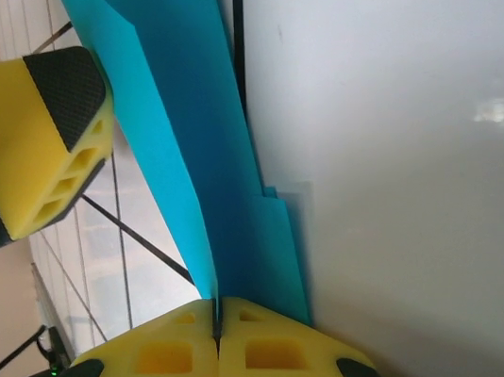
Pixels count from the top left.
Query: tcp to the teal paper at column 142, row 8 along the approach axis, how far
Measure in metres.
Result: Looks like 0.017 meters.
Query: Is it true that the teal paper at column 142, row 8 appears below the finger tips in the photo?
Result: No.
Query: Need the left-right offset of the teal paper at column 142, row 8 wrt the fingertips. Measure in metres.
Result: Roughly 0.016 meters to the left.
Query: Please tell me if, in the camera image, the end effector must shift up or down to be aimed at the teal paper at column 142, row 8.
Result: Should be up.
